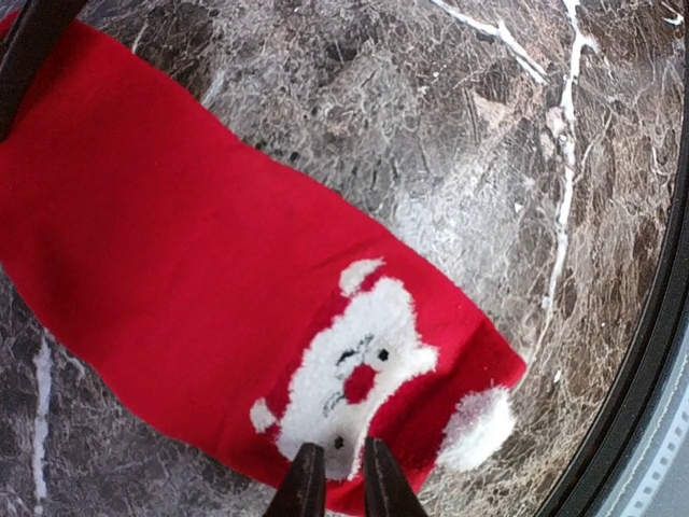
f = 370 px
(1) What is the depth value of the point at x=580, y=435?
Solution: It's about 13.2cm away.
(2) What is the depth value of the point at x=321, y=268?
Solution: It's about 9.9cm away.
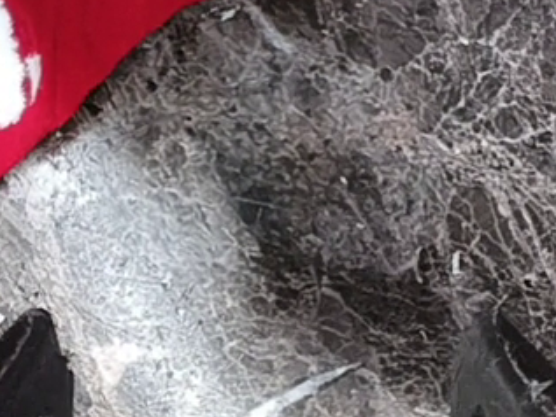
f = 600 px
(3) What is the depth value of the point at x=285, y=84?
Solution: It's about 14.6cm away.
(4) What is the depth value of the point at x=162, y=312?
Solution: It's about 15.3cm away.
